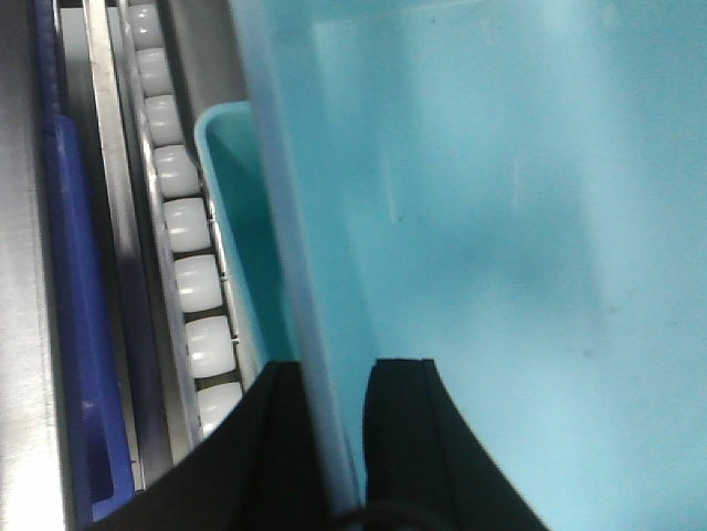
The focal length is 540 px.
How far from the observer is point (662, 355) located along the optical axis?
19.4cm

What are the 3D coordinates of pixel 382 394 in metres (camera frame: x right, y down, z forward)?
(0.007, 0.026, 0.093)

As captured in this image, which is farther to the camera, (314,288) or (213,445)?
(314,288)

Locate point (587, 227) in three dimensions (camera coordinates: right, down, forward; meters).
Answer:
(0.087, -0.005, 0.194)

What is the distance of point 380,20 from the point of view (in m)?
0.191

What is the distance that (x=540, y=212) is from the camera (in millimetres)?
192

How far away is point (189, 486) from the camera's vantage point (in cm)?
7.1

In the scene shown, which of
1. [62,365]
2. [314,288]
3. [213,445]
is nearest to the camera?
[213,445]

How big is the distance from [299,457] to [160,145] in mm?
315

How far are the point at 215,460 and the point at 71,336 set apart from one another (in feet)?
0.749

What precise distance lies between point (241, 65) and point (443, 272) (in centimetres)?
18.8

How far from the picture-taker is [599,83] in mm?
198

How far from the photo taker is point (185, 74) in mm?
313

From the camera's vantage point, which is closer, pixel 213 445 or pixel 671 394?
pixel 213 445

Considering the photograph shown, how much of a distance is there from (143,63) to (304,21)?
0.801 feet

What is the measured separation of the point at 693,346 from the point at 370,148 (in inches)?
5.26

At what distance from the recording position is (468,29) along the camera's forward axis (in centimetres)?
19.7

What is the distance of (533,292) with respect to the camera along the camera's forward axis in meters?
0.191

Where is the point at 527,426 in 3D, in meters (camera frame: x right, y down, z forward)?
(0.063, 0.061, 0.184)

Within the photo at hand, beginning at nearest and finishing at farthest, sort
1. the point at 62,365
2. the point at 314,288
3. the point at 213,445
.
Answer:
1. the point at 213,445
2. the point at 314,288
3. the point at 62,365

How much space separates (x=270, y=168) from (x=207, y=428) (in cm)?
21.8

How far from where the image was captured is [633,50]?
0.201 m
